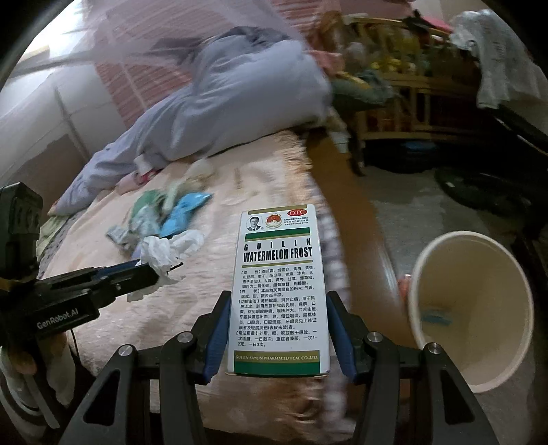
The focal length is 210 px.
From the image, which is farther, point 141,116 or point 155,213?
point 141,116

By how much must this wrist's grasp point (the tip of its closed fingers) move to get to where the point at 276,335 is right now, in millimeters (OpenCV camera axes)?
(0, 8, -36)

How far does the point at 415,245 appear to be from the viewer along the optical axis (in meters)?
0.669

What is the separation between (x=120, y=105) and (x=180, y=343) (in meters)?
1.982

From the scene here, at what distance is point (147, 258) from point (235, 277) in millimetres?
78

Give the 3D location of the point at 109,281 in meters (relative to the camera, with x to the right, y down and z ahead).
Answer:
(-0.106, 0.025, 0.103)

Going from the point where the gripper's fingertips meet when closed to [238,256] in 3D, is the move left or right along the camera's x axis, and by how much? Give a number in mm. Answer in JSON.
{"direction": "left", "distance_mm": 23}

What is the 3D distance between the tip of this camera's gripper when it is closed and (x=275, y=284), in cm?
2.6

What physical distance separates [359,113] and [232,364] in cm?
101.6

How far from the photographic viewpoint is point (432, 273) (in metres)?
0.302

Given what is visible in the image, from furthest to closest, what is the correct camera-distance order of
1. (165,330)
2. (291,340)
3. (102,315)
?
(102,315) > (165,330) > (291,340)

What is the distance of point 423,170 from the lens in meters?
0.905

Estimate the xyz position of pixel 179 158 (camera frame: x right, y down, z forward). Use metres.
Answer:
(-0.260, -0.226, 0.499)

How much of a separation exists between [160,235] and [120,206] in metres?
0.411

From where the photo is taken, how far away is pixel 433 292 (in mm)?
358

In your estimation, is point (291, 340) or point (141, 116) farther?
point (141, 116)

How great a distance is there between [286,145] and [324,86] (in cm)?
14.9

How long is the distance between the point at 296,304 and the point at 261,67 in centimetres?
41.9

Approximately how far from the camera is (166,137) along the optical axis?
1.471 feet

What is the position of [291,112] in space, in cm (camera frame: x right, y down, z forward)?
(3.1, -24.3, 34.3)

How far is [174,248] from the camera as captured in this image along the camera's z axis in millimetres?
152

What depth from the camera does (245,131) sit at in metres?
0.373

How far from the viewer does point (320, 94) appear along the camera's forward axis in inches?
12.61

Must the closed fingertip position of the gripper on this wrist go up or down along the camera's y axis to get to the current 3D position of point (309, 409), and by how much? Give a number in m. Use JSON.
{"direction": "down", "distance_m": 0.092}

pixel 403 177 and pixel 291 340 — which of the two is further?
pixel 403 177

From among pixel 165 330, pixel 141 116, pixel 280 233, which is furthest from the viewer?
pixel 141 116

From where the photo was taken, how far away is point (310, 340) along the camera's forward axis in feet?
0.298
